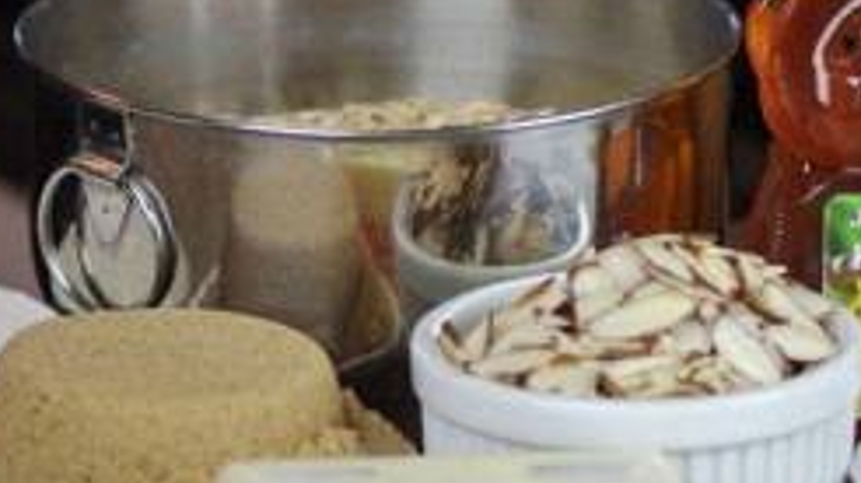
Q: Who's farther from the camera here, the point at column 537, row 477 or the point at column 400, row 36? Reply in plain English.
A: The point at column 400, row 36, by depth.
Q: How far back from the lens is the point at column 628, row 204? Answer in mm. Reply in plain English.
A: I'd say 1167mm.
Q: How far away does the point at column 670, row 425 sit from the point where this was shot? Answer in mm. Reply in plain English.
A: It's 1083mm away.
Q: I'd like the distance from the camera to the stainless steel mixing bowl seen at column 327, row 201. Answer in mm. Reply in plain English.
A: The camera is 1147mm from the stainless steel mixing bowl seen at column 327, row 201.
